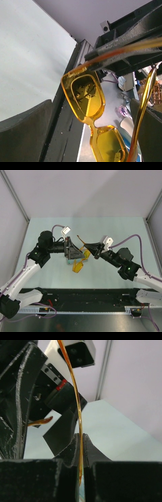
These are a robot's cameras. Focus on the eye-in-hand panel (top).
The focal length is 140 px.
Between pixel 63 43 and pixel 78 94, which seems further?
pixel 63 43

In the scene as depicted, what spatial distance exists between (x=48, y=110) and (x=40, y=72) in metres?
0.40

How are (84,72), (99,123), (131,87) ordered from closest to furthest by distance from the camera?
(84,72) → (99,123) → (131,87)

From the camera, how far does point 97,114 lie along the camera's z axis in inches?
6.16

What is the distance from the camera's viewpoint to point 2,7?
1.692 feet

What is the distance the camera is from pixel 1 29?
478mm

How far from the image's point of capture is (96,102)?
157 millimetres

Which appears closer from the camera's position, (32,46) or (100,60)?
(100,60)

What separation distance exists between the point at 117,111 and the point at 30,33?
0.58 meters

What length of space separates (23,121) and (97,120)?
561mm

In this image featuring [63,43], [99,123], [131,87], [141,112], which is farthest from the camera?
[131,87]

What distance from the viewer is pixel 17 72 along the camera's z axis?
0.45 meters

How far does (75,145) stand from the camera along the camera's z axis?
1.600 ft

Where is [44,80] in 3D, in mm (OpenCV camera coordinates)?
(-134, 0, 513)

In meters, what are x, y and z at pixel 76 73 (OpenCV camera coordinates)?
(-0.005, -0.008, 0.142)

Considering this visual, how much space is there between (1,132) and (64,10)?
2.470 ft

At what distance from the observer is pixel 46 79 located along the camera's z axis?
1.703 feet

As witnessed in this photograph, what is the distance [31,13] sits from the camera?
60.3 centimetres

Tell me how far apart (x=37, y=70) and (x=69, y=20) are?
38.7cm

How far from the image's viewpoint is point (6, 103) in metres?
0.39

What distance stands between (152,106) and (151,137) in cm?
359.0

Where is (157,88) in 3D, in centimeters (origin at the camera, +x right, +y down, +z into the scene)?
(205.5, 20.8, 343.7)
